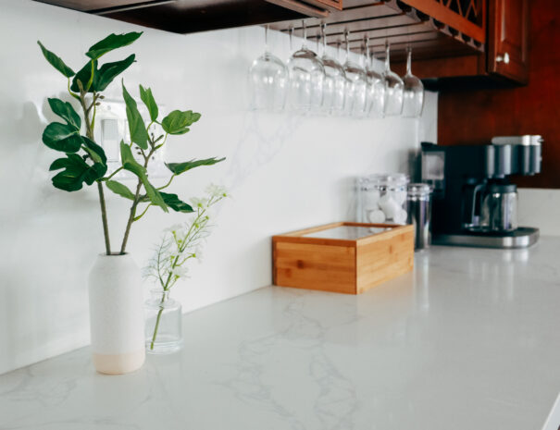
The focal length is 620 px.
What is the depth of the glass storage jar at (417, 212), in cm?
217.0
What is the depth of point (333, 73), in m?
1.539
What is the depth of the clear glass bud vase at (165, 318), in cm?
109.6
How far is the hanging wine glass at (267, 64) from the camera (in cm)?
145.6
